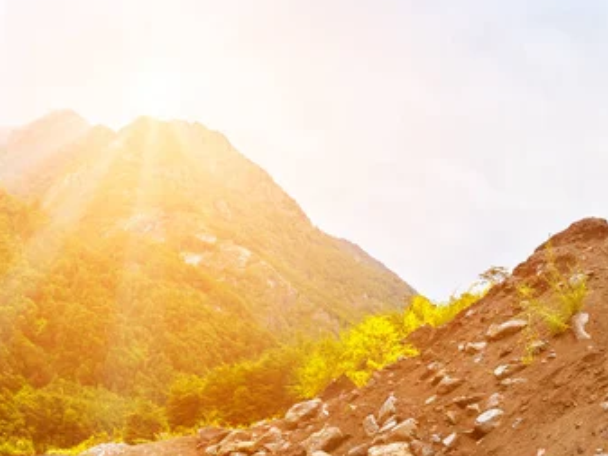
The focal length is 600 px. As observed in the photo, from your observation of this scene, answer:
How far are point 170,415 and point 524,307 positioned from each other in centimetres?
1556

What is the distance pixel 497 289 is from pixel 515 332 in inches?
85.9

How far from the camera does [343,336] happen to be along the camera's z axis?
1338 cm

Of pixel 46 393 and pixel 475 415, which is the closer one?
pixel 475 415

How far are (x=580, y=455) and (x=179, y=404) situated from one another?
17.5m

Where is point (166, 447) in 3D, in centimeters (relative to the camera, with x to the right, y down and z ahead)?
(-215, 354, 1032)

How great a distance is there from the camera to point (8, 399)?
6626 centimetres

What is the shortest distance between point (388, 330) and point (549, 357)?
191 inches

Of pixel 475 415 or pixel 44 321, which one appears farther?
pixel 44 321

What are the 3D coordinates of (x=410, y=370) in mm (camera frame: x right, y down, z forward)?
(1760, 2303, 9767)

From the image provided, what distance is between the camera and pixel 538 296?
9.63 metres

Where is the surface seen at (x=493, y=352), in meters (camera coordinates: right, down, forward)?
(2.81, 1.83, 8.69)

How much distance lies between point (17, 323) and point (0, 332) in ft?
10.9

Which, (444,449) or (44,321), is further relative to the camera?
(44,321)

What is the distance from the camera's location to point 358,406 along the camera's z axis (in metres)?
9.36

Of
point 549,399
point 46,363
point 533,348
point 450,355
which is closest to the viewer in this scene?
point 549,399

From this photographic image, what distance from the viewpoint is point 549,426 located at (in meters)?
6.30

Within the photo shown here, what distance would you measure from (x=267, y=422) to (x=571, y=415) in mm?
6042

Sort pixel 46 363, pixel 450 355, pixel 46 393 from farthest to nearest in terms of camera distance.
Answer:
pixel 46 363 > pixel 46 393 > pixel 450 355

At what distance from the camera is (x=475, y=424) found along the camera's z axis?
7.16 metres

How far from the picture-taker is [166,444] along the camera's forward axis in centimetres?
1048

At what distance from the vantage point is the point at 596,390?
20.6 ft

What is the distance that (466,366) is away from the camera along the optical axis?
343 inches
